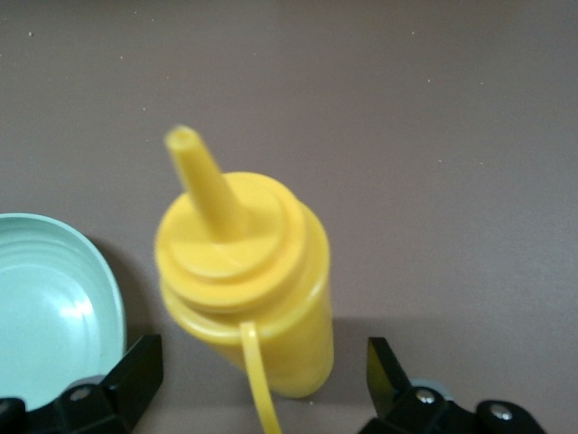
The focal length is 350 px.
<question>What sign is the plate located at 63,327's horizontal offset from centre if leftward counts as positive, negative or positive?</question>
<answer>positive</answer>
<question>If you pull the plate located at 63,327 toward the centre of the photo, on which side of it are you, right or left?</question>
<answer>right</answer>
